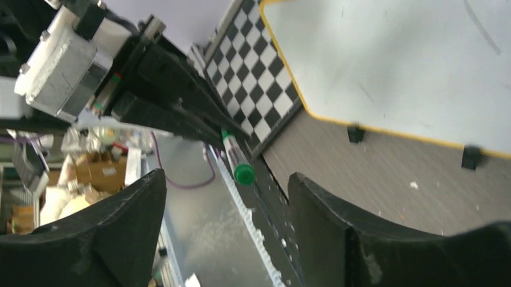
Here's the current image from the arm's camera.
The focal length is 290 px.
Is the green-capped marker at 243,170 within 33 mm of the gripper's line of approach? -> yes
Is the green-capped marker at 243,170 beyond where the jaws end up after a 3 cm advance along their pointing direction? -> no
